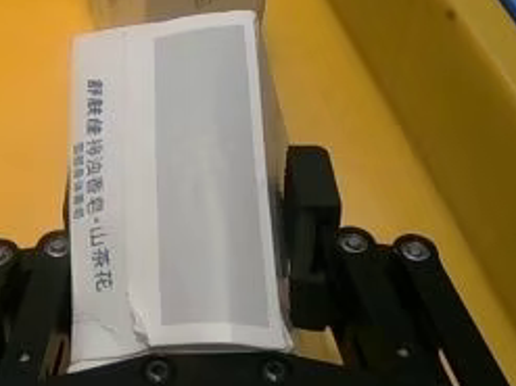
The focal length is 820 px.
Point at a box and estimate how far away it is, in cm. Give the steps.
Position in the image: (174, 111)
Edge pixels: (72, 192), (279, 186)
Span in the image = √((279 - 72)² + (192 - 186)²) = 207 px
Actual span ≈ 3.7 cm
Depth = focal length · actual span / span in the image = 820 · 3.7 / 207 = 14.7 cm
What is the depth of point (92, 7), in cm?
26.4
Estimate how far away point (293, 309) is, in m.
0.149
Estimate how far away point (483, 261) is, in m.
0.210
